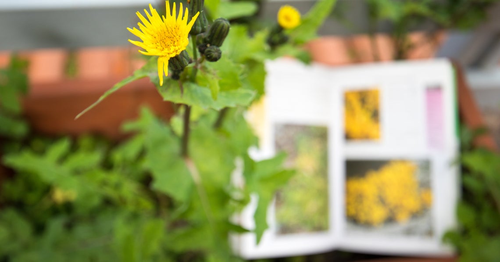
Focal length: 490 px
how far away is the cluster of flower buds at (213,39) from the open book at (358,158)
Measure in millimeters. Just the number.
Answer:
386
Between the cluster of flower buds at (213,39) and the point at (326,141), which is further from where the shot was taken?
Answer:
point at (326,141)
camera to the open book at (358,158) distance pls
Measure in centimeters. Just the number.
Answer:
59.2
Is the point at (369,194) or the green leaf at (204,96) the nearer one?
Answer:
green leaf at (204,96)
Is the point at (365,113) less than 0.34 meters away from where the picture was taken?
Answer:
nope
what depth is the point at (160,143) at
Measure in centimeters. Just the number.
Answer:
37.5
